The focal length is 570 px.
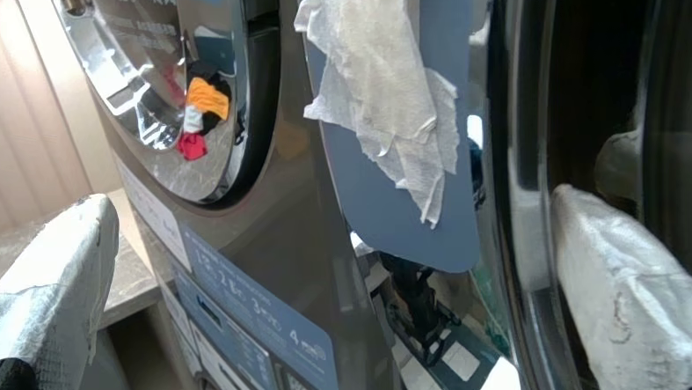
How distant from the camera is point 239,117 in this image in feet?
1.320

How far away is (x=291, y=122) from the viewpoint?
379 millimetres

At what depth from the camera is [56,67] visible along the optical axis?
1.187 m

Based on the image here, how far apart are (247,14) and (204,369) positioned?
28.92 inches

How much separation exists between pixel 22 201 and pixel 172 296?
0.575 metres

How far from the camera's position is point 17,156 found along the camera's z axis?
1.205 m

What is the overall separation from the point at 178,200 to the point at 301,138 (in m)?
0.287

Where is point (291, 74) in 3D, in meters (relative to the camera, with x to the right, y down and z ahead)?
(-0.034, -0.073, 0.357)

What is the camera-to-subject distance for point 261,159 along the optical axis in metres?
0.428

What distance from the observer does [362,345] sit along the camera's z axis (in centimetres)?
46.2

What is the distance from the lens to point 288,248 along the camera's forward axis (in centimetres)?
46.0

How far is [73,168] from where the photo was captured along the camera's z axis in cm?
128.4

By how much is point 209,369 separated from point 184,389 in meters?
0.507

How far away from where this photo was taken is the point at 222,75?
391mm

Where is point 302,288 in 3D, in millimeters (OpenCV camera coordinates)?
(-36, 77, 477)

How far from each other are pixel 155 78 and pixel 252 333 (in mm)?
289

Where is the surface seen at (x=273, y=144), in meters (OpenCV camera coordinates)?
(-0.051, -0.035, 0.407)
